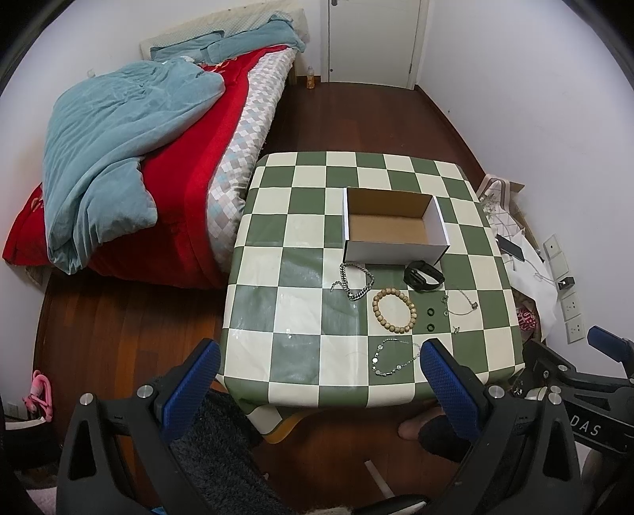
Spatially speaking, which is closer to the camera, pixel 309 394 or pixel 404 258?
pixel 309 394

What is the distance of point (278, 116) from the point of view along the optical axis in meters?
1.506

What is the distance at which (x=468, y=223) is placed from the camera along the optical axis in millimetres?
481

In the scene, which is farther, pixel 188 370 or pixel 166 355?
pixel 166 355

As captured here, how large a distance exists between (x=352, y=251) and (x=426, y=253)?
0.430ft

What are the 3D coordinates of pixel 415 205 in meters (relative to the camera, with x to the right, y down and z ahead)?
(0.193, -0.128, 0.450)

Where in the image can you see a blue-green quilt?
(119, 159)

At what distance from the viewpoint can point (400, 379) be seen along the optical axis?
0.338 metres

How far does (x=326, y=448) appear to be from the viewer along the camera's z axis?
623mm

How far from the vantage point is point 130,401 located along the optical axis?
0.180 ft

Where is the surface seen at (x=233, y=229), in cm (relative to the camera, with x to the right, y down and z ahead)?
(-19.2, -9.0, 52.2)

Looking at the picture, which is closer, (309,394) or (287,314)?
(309,394)

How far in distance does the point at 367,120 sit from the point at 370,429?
1.789 meters

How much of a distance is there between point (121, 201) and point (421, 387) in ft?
2.254

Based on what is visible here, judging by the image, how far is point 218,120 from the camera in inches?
24.47

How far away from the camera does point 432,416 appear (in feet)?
1.853

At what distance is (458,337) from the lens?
36.5 cm

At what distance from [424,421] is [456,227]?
0.548 metres
